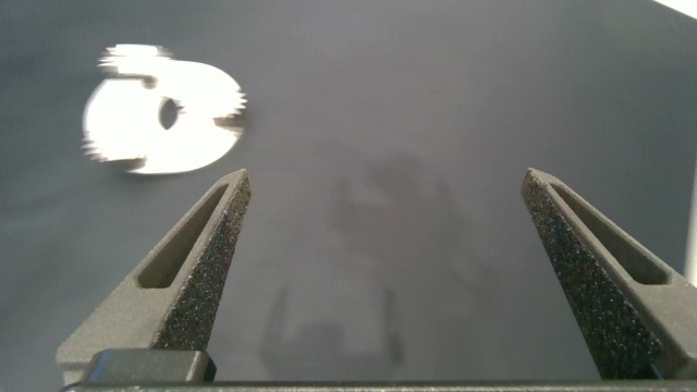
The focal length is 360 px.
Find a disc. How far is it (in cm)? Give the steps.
Location: (143, 120)
Endpoints: (92, 93), (238, 137)
Span in the image = sqrt((238 - 92)^2 + (137 - 93)^2) = 152 px
Real span: about 16.5 cm
Distance = focal length * real span / span in the image = 360 * 16.5 / 152 = 39.1 cm
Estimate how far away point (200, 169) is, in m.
0.37
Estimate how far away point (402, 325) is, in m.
0.34
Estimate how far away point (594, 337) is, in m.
0.09
